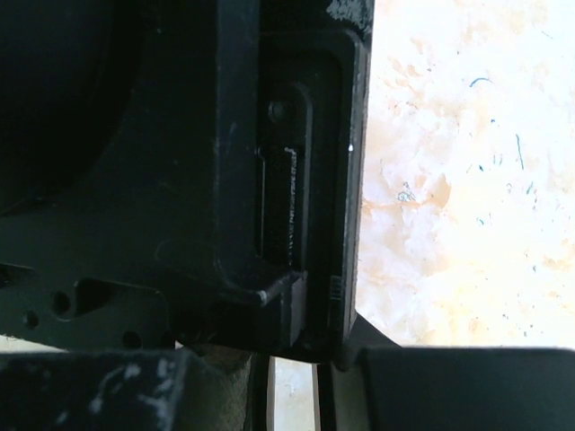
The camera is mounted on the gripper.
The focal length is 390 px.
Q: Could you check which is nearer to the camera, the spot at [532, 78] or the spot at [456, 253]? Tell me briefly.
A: It looks like the spot at [456, 253] is nearer.
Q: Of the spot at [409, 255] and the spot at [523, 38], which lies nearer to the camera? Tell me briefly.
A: The closer one is the spot at [409, 255].
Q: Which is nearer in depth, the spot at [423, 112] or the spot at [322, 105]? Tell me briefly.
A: The spot at [322, 105] sits closer.
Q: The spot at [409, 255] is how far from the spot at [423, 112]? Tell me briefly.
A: That's roughly 87 mm.
